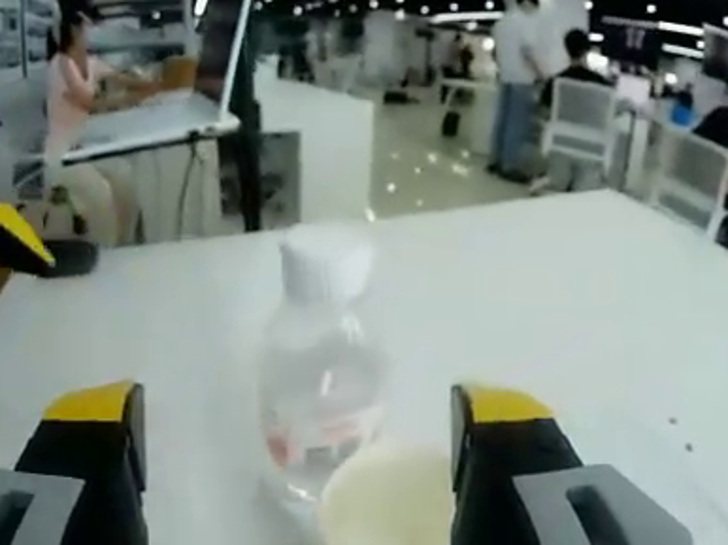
From this vantage point, how far off is the pale round lid at pixel (387, 511)? Tell me briefly. Somewhere near 0.15 m.
Camera-to-surface at (397, 29) range? Tell me briefly. Looks like 4.38 m.
farther from camera: the surface at (129, 0) than the surface at (180, 395)? Answer yes or no. yes
How far does the camera sit from the surface at (519, 165)? Tell me briefly. Maybe 3.15 m.
Between the surface at (198, 357) and the pale round lid at pixel (387, 511), what's the distance? Tell me briefly. Just about 0.23 m.
